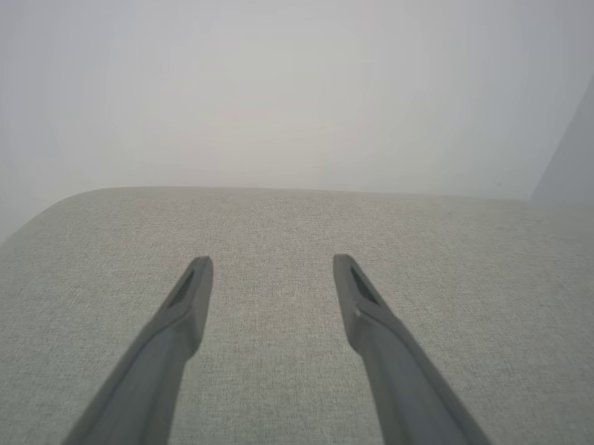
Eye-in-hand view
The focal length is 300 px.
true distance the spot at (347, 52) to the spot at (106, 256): 54 cm
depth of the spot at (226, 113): 62 cm
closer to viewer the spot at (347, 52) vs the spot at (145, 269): The spot at (145, 269)
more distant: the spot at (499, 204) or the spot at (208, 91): The spot at (208, 91)
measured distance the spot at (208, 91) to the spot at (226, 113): 5 cm
